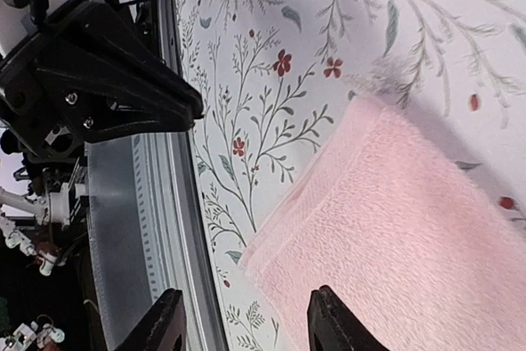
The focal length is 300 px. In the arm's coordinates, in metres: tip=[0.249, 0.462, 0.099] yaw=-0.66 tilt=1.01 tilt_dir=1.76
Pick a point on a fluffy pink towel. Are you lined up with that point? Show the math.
Fluffy pink towel: pixel (382, 223)
Going straight down, the gripper lands at: (371, 254)
Gap right in the image ≈ 0.007 m
Gap up in the image ≈ 0.018 m
Image right, in the arm's axes = (cos(yaw), sin(yaw)) = (cos(-0.66), sin(-0.66)) = (0.790, -0.613)
Image up, in the arm's axes = (-sin(yaw), cos(yaw)) = (0.613, 0.790)
Move = gap right × image right + gap up × image up = 0.007 × (0.790, -0.613) + 0.018 × (0.613, 0.790) = (0.017, 0.010) m
Goal = tip + move = (0.249, 0.462) + (0.017, 0.010) = (0.266, 0.472) m
Distance to move = √(0.017² + 0.010²) = 0.01972 m
Lined up (within 0.02 m)? 0.01972 < 0.02, so yes
